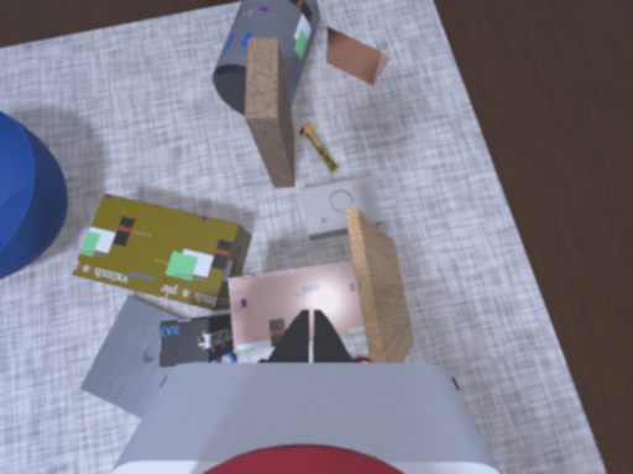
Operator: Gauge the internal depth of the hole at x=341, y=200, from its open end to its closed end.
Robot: 0.7 cm
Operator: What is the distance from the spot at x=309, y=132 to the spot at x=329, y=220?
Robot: 9.7 cm
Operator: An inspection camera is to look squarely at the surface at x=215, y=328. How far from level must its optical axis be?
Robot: 1 deg
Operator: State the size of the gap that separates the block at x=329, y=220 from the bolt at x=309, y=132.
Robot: 1.8 cm
